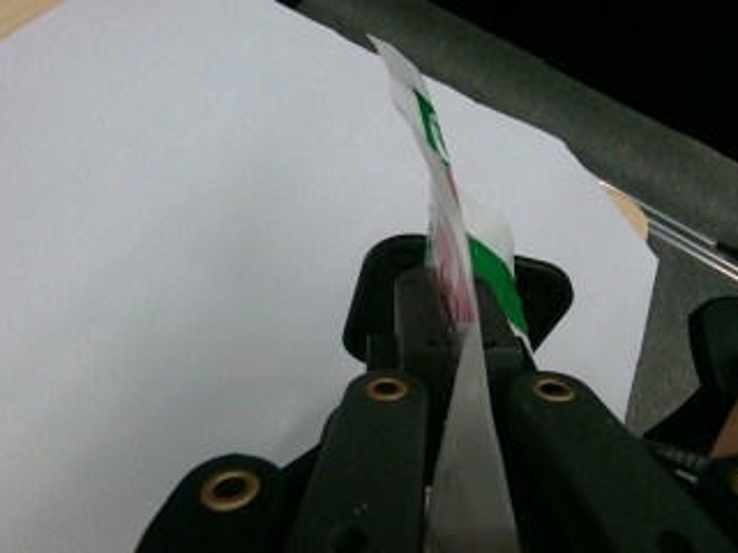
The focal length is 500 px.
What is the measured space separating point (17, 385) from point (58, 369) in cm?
2.0

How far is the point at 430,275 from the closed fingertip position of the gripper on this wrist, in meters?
0.01

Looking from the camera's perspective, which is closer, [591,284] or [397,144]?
[591,284]

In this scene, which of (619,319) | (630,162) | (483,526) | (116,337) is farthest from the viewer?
(630,162)

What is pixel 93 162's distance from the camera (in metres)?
0.34

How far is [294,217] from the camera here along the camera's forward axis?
1.126 feet

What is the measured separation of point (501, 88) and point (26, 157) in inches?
48.93

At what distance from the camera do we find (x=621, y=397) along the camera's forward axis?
318mm

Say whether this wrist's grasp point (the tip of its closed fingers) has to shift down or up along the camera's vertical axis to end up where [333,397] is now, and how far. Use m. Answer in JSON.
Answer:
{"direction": "down", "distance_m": 0.063}

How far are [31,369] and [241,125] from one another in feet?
0.68

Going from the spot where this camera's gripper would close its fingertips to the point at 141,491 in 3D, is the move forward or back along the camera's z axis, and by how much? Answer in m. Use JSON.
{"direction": "forward", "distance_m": 0.142}

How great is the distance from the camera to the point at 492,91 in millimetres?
1331

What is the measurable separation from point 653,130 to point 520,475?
161.5 centimetres

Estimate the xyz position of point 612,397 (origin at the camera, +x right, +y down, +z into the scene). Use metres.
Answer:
(0.159, 0.079, 0.317)

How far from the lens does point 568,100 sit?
137.5cm

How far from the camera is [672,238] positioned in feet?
4.09

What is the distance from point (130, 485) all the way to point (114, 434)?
0.091ft

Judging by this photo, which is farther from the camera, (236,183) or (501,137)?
(501,137)

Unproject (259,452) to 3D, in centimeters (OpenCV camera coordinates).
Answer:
(-5.8, 9.5, 27.2)

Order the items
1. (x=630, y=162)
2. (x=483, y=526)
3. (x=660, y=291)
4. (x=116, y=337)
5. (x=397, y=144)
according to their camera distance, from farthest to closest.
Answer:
1. (x=630, y=162)
2. (x=660, y=291)
3. (x=397, y=144)
4. (x=116, y=337)
5. (x=483, y=526)

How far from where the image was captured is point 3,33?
15.03 inches

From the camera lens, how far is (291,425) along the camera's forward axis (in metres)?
0.28

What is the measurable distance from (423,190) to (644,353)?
96.8 cm

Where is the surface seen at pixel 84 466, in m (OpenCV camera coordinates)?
(-0.142, 0.095, 0.257)

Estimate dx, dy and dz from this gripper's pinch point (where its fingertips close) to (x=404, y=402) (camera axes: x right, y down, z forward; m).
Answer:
(-0.010, 0.010, -0.043)

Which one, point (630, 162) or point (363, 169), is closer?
point (363, 169)

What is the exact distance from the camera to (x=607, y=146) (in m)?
1.33
